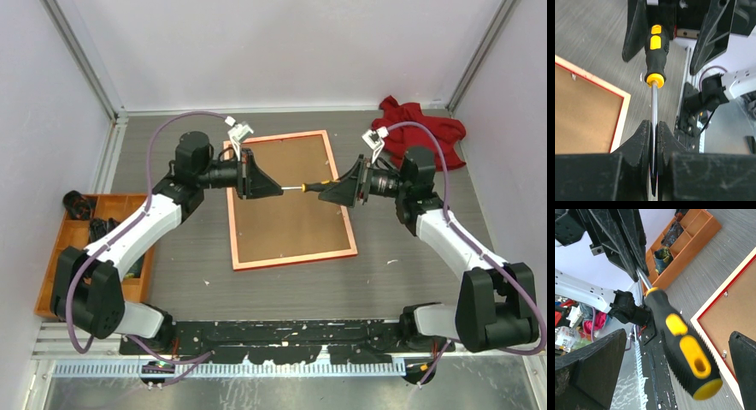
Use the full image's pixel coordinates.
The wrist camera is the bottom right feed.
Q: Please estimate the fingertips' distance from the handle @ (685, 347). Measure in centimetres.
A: My estimate: 3.9 cm.
